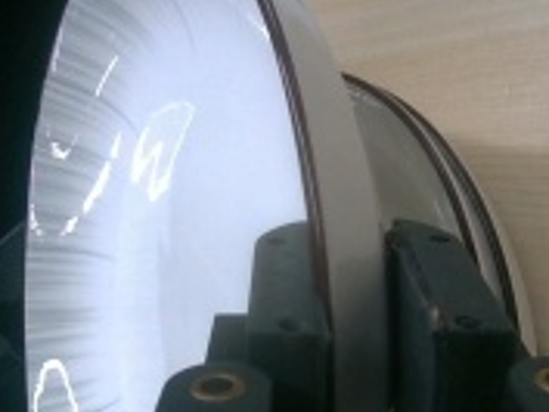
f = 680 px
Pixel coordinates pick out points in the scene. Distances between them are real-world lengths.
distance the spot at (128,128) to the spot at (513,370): 6.4in
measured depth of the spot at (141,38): 7.6in
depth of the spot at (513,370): 2.7in
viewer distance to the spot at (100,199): 8.7in
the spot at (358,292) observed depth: 3.3in
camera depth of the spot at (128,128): 8.2in
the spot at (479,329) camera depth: 2.8in
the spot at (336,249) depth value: 3.3in
